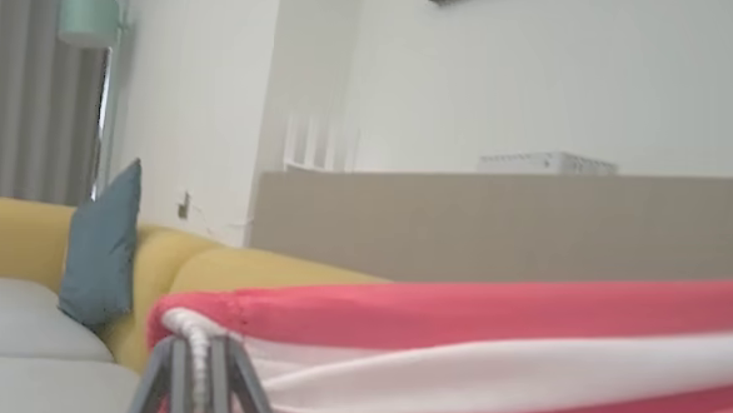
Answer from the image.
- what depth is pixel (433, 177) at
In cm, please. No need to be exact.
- About 128 centimeters
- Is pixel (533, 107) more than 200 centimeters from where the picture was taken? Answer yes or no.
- No
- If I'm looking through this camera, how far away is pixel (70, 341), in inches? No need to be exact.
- About 57 inches
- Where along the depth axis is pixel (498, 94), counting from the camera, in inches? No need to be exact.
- About 61 inches
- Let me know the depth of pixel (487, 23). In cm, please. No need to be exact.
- About 162 centimeters
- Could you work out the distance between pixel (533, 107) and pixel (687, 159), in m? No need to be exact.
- About 0.35 meters
